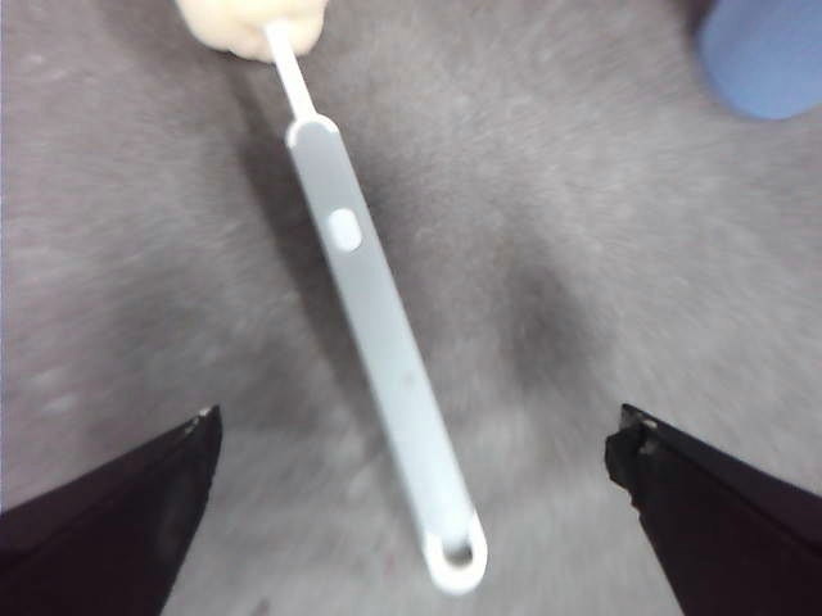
Query: If the end effector travels 100mm straight along where it's pointed, does it stop short of the cup brush near (371, 320)? (yes/no)
Result: No.
Query: am i left of the cup brush near (371, 320)
(yes/no)
Result: No.
